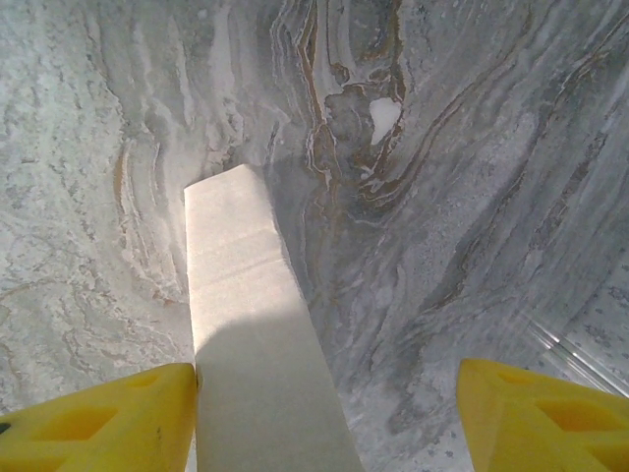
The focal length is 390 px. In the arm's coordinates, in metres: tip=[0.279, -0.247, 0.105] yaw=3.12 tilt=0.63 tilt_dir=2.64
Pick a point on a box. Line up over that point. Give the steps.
Box: pixel (246, 324)
Spot straight below the gripper: (198, 198)
Offset right in the image: about -0.010 m (measured parallel to the ground, though from here the point appears right of the landing spot)
Offset up in the image: about 0.007 m (measured parallel to the ground, though from here the point appears below the landing spot)
Image right, in the arm's axes = (cos(yaw), sin(yaw)) = (cos(3.12), sin(3.12)) = (-1.000, 0.022)
Image up, in the arm's axes = (-sin(yaw), cos(yaw)) = (-0.022, -1.000)
Move = offset right * image right + offset up * image up = -0.010 * (-1.000, 0.022) + 0.007 * (-0.022, -1.000) = (0.010, -0.007) m
Target = tip + move = (0.279, -0.247) + (0.010, -0.007) = (0.289, -0.254) m
Distance to move = sqrt(0.010^2 + (-0.007)^2) = 0.012 m
Lined up before moving (within 0.02 m)? 0.012 < 0.02, so yes
